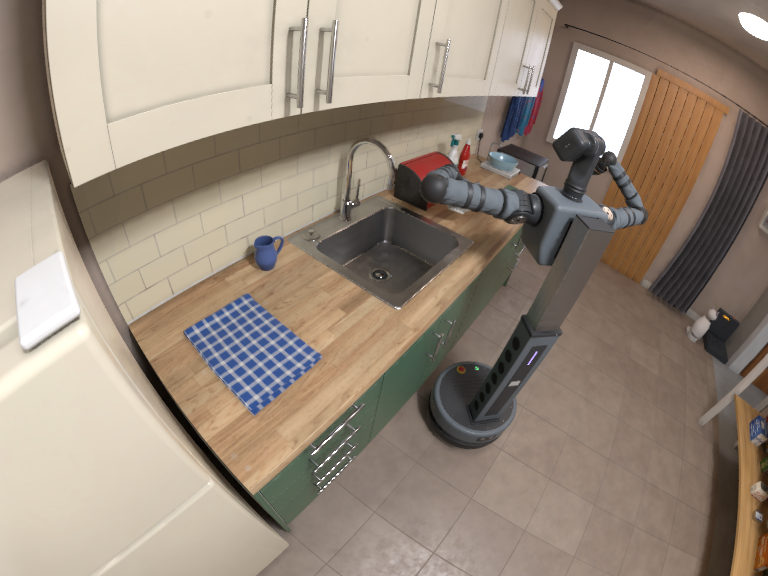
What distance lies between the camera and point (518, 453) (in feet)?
5.210

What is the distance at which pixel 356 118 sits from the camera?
117.9 centimetres

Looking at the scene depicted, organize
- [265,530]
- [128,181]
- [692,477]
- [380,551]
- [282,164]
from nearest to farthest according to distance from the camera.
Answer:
1. [128,181]
2. [265,530]
3. [282,164]
4. [380,551]
5. [692,477]

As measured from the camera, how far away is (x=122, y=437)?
0.246 m

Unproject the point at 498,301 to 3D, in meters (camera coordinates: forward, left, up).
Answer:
(2.496, -0.867, -0.102)

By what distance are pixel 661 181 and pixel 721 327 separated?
1.709 metres

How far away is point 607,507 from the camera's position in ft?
4.343

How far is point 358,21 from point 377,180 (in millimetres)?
941

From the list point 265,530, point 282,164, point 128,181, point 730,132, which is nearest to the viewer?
point 128,181

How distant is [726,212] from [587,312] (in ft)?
5.822

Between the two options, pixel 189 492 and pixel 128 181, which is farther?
pixel 128 181

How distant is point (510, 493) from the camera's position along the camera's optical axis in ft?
4.641

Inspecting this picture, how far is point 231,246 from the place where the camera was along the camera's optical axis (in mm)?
1022

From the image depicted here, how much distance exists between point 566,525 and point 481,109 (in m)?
2.518

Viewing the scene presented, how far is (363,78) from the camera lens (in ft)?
2.212

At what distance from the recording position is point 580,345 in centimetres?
224.1

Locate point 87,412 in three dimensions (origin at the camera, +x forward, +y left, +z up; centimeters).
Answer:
(20.3, 25.5, -10.7)

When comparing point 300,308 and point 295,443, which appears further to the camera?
point 300,308

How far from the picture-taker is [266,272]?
105.3 cm

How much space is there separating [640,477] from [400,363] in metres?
1.783

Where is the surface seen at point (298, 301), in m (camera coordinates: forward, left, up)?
(0.977, 0.249, -0.039)

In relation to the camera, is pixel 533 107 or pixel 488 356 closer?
pixel 488 356

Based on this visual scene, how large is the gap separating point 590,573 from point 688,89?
366.9cm
